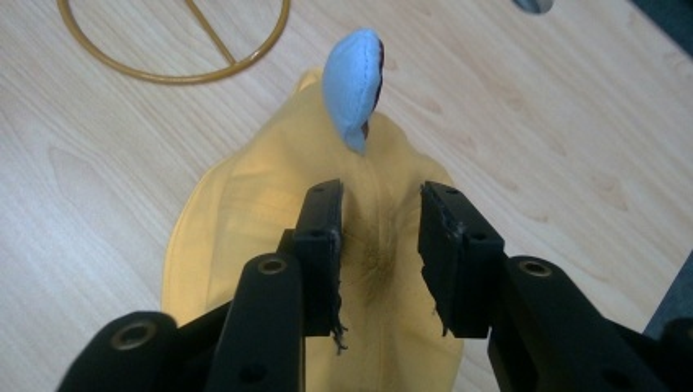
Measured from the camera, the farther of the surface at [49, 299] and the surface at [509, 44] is the surface at [509, 44].
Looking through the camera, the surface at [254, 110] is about 0.253 meters away.
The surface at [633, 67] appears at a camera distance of 0.333 meters.
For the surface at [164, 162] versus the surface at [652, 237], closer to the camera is the surface at [164, 162].
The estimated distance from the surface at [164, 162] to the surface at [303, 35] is 0.141 meters.
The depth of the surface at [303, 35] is 0.276 meters.
